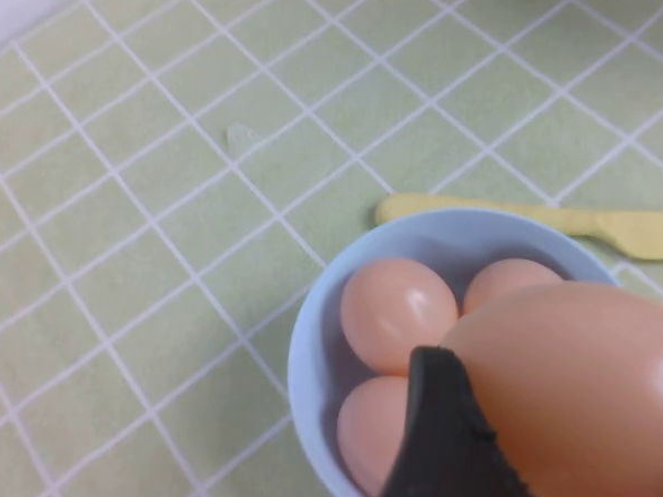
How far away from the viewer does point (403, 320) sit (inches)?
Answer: 9.1 inches, roughly.
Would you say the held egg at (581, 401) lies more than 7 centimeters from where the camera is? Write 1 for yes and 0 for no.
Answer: 1
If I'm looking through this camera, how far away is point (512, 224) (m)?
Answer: About 0.255 meters.
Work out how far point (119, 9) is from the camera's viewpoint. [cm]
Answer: The camera is 43.5 centimeters from point (119, 9).
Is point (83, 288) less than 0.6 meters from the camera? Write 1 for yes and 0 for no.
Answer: 1
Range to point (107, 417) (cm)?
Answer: 29.8 centimeters from the camera.
